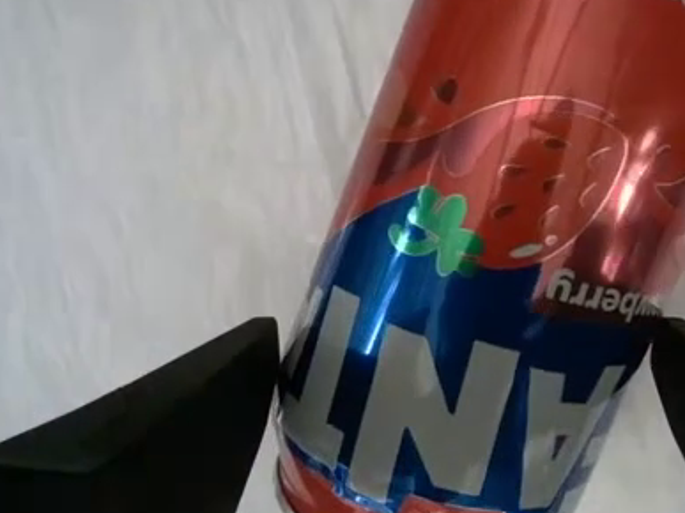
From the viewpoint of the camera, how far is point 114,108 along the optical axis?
0.535 ft

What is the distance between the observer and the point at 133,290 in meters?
0.166

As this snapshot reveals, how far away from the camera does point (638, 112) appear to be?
2.98 inches

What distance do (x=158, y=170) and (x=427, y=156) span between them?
10.0 centimetres

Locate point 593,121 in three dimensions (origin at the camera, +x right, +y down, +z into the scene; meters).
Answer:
(0.035, -0.019, 0.076)

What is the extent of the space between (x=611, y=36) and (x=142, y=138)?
4.97 inches

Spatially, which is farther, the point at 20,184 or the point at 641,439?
the point at 20,184

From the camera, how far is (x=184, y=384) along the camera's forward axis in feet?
0.258

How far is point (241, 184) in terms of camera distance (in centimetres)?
15.7

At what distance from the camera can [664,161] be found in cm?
7.7

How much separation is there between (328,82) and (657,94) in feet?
0.297

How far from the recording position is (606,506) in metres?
0.142

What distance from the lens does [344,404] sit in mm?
88

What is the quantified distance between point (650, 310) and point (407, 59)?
0.055 meters

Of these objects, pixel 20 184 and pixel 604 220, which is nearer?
pixel 604 220

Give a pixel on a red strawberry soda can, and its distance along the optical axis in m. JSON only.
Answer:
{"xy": [546, 220], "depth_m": 0.078}

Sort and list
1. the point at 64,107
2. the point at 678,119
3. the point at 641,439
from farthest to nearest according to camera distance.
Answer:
the point at 64,107 > the point at 641,439 > the point at 678,119

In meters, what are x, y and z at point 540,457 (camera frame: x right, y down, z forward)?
(0.029, 0.030, 0.083)
